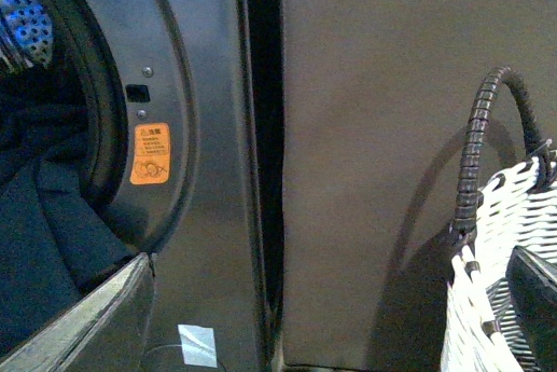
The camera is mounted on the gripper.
What would it take, sideways and vertically, for the arm to point at the white woven basket at [489, 331]? 8.2cm right and 8.8cm down
Estimate depth: the white woven basket at [489, 331]. roughly 18.8cm
